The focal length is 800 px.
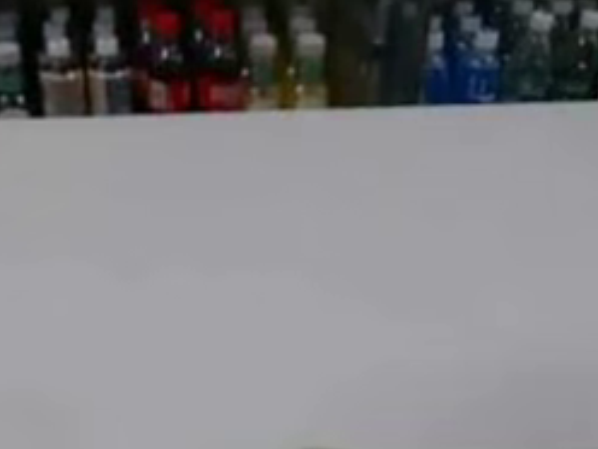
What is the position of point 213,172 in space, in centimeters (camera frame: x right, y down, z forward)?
(-4.3, -2.5, 39.2)

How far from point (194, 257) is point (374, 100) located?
85.7 centimetres

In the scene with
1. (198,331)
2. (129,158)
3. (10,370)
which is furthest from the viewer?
(129,158)

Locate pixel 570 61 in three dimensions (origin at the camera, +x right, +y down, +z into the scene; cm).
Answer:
(40.4, -24.1, 127.1)

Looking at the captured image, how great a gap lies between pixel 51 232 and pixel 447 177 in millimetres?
192

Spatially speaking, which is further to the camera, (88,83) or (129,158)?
(88,83)

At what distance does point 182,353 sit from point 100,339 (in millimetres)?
31

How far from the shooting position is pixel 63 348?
27.8 centimetres

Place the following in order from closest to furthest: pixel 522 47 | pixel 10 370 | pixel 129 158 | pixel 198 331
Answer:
pixel 10 370
pixel 198 331
pixel 129 158
pixel 522 47

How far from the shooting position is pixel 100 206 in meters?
0.360

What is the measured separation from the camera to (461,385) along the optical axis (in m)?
0.280

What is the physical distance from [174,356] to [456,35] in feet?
3.558

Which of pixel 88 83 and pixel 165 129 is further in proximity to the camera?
pixel 88 83

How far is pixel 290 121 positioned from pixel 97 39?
0.775 m

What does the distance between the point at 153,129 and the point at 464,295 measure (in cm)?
19.1

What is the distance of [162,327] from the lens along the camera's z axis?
293mm

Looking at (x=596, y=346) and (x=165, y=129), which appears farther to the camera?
(x=165, y=129)

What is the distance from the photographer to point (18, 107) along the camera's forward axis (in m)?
1.115

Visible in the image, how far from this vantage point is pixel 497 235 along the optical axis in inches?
14.29

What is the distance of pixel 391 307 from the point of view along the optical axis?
1.031 feet

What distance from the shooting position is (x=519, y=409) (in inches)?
10.76

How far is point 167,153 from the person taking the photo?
1.328ft

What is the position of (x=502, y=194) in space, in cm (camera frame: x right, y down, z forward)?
(9.6, -1.3, 39.4)
